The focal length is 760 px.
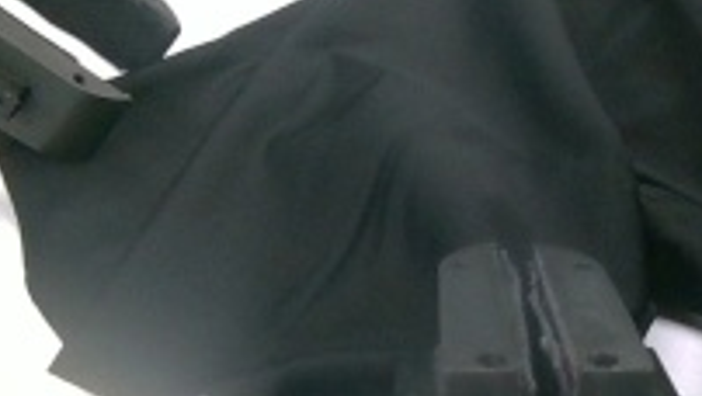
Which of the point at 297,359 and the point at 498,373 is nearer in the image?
the point at 498,373

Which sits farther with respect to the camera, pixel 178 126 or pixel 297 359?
pixel 178 126

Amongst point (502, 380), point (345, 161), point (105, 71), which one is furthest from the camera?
point (105, 71)

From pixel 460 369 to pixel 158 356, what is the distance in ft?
0.300

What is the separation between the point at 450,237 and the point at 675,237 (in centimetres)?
4.4

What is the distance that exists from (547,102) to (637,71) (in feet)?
0.084

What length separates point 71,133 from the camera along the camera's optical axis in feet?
0.584

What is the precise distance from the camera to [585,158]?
15.2 cm

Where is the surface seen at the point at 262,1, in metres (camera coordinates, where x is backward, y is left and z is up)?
(-0.251, 0.027, 0.062)

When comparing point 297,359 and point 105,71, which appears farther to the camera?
point 105,71

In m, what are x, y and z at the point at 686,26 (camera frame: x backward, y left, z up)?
(-0.166, -0.076, 0.039)

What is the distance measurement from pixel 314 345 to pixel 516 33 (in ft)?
0.278

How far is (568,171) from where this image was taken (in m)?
0.152

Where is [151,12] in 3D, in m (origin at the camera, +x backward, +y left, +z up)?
(-0.212, 0.051, 0.049)

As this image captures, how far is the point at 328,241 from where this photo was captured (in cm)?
15.2

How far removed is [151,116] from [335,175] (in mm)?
49

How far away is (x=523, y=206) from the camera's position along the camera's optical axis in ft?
0.467

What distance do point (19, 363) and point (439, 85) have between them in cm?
11.3

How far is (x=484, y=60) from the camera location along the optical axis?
17.3 cm

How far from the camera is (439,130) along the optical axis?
0.529 feet

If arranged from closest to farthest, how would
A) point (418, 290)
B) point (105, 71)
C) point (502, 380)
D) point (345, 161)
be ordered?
point (502, 380) < point (418, 290) < point (345, 161) < point (105, 71)

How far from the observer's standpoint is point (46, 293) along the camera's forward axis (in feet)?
0.563

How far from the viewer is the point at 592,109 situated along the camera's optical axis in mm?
157
